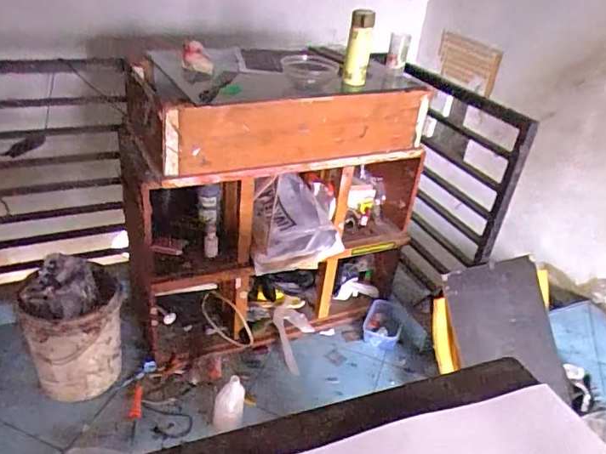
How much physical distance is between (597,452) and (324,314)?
3.961 feet

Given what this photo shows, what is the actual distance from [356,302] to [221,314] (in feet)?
1.814

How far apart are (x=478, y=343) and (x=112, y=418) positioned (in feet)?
3.991

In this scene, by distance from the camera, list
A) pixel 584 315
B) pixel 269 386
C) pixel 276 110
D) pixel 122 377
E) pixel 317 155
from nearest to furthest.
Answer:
pixel 276 110, pixel 317 155, pixel 122 377, pixel 269 386, pixel 584 315

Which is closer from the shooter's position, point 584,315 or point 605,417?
point 605,417

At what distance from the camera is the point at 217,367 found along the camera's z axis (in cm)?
180.9

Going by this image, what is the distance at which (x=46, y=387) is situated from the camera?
5.250 ft

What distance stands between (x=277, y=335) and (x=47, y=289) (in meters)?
0.810

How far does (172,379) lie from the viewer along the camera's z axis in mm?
1699

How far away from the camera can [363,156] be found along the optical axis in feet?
5.238

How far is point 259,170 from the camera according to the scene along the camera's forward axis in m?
1.466

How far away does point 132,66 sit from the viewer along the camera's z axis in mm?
1626

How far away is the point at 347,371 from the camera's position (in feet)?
6.268

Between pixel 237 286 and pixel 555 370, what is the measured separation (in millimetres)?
1101

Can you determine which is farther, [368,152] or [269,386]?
[269,386]

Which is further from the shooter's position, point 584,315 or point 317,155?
point 584,315

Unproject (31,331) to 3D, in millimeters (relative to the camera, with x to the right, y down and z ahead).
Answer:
(-818, 316, 1519)

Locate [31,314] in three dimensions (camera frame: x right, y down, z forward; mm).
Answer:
(-803, 258, 1496)

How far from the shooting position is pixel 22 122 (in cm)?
182.7

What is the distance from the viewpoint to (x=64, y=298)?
5.068 ft

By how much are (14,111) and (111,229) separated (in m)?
0.539

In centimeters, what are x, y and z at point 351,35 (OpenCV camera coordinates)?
(12.4, -48.7, 131.7)

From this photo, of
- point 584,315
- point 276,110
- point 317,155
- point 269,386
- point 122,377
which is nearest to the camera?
point 276,110
